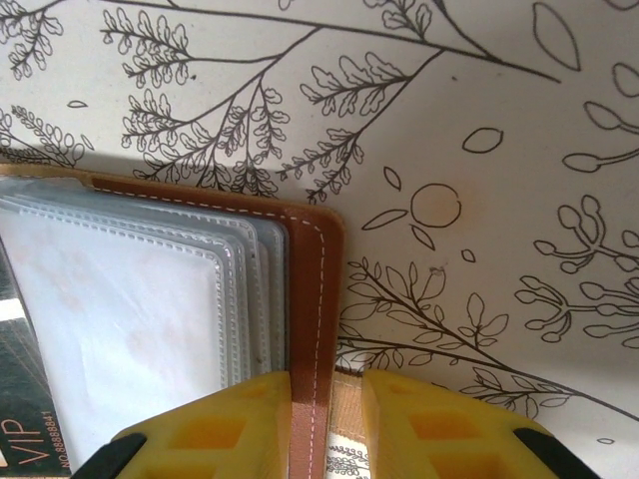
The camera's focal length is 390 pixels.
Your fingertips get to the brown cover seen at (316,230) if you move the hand two millimetres to the left, forty-one millimetres up and one millimetre forward.
